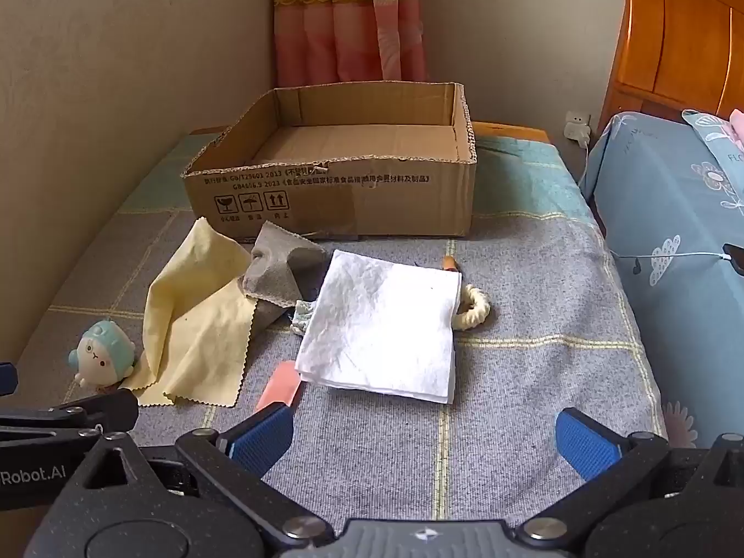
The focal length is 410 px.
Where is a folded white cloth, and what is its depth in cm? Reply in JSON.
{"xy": [385, 322], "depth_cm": 27.0}
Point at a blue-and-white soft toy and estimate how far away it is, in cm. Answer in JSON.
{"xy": [105, 355], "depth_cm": 22.2}
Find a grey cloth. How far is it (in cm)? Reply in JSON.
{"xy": [286, 267], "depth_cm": 27.9}
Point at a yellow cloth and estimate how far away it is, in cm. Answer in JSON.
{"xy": [193, 322], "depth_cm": 26.6}
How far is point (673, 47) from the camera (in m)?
0.835
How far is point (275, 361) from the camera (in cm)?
27.0
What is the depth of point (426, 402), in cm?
25.6
